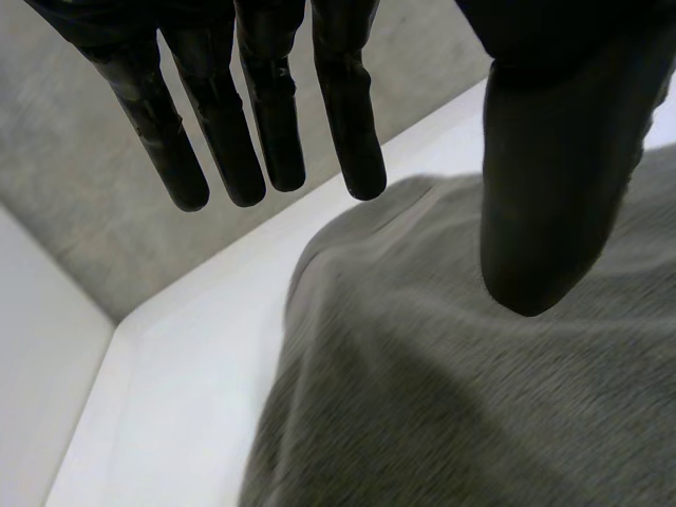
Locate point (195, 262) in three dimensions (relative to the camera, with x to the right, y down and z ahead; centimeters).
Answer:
(-25.2, 1.0, 72.9)

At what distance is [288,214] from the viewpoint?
700 millimetres

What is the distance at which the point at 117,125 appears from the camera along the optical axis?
0.622 metres

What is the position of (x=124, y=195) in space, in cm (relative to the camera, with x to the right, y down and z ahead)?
(-34.5, -9.8, 66.2)

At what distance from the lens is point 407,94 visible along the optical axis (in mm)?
757

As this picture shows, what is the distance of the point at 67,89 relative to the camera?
0.590m

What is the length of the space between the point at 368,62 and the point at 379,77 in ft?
0.106

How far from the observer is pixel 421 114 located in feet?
2.540

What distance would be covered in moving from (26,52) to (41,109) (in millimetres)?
73

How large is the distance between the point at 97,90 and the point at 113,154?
9.3 centimetres

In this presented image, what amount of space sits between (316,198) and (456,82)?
35.9cm

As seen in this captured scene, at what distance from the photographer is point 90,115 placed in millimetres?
608

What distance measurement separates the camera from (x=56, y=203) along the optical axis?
64.0 centimetres

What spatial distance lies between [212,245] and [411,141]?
1.262 ft

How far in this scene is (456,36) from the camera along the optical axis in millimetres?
757

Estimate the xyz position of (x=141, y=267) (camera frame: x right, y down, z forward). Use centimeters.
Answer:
(-34.1, 1.9, 71.1)

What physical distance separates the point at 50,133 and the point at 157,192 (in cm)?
16.6

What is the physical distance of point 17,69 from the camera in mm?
567
